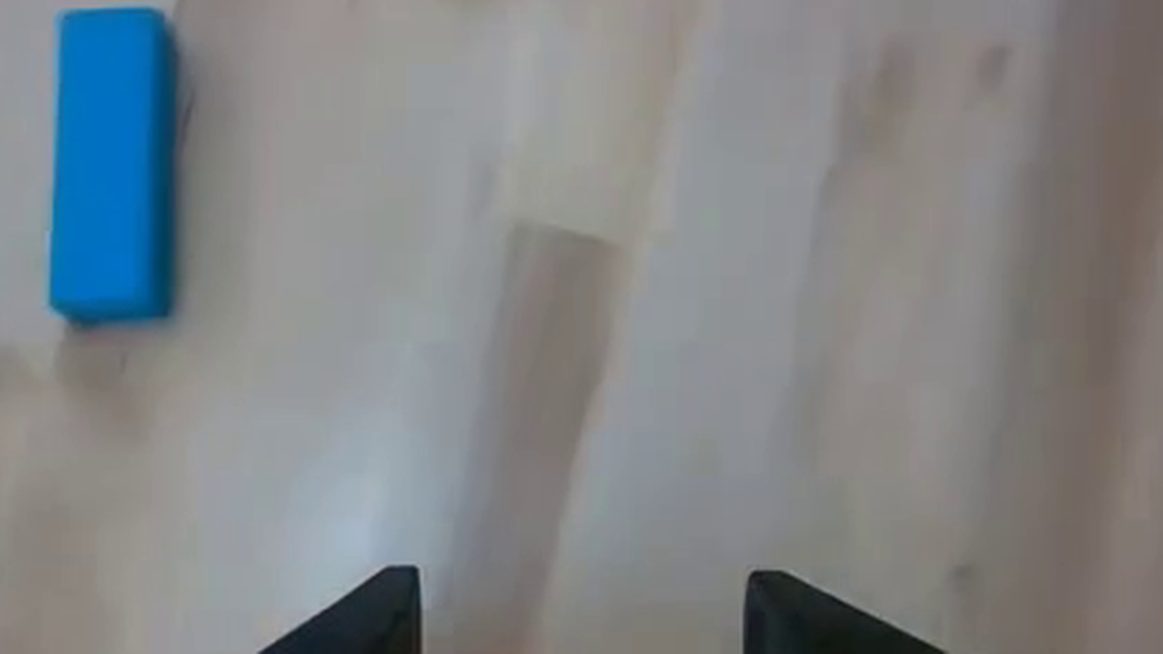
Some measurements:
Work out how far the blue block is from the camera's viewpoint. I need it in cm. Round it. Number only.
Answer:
22
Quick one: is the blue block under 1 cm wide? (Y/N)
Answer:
N.
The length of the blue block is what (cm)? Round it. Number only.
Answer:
8
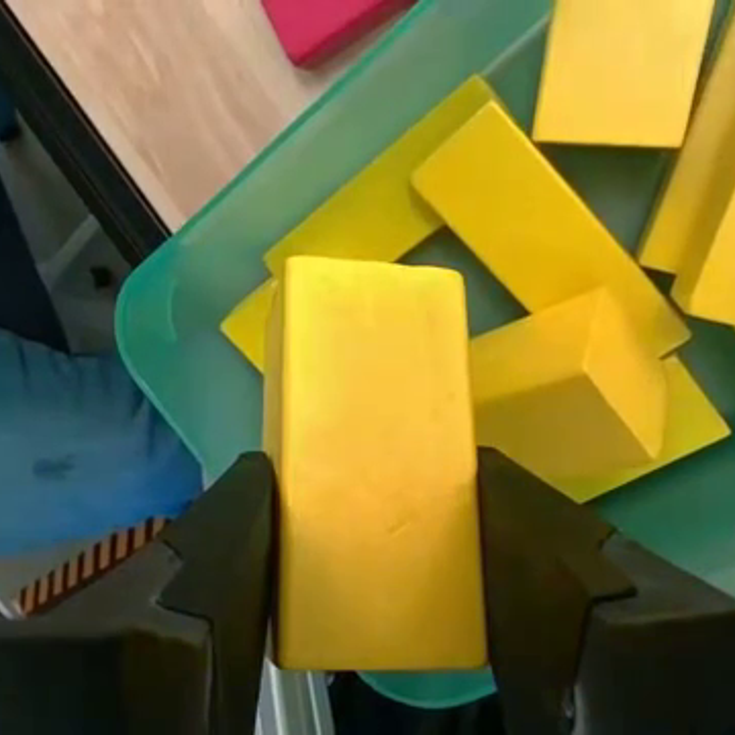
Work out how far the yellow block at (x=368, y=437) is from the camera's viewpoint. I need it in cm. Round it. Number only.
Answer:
10
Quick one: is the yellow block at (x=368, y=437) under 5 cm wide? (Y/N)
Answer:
Y.
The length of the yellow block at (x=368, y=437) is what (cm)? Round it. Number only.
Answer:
6
